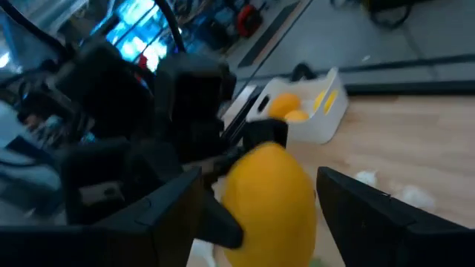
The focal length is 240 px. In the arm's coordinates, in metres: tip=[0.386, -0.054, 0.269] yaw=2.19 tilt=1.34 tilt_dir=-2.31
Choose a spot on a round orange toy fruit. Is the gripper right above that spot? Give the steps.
Round orange toy fruit: at (268, 196)
Where the gripper would land: (289, 198)
Offset right in the picture: about -0.009 m
Offset up in the picture: about 0.001 m
Picture right, in the arm's axes = (cos(yaw), sin(yaw)) = (cos(2.19), sin(2.19)) = (-0.580, 0.814)
Picture up, in the arm's axes = (-sin(yaw), cos(yaw)) = (-0.814, -0.580)
Move = offset right * picture right + offset up * picture up = -0.009 * (-0.580, 0.814) + 0.001 * (-0.814, -0.580) = (0.004, -0.008) m
New position = tip + move = (0.386, -0.054) + (0.004, -0.008) = (0.390, -0.062) m
Length of the move = sqrt(0.004^2 + (-0.008)^2) = 0.009 m
Lined up (within 0.02 m)? 0.009 < 0.02, so yes
